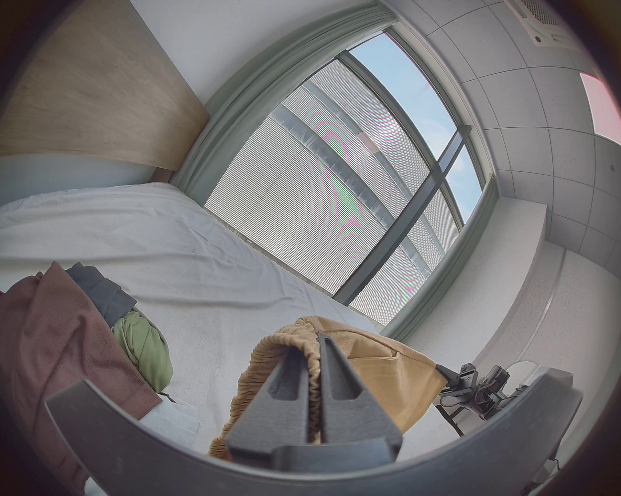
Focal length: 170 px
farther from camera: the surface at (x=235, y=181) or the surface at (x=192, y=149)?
surface at (x=235, y=181)

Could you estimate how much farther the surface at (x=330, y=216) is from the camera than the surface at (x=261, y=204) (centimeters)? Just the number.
17

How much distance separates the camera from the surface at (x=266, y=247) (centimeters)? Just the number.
122

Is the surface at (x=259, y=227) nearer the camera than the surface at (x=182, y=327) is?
no

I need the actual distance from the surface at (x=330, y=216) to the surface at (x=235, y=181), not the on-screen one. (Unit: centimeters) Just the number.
74

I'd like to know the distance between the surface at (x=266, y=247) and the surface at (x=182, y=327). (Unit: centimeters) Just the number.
96

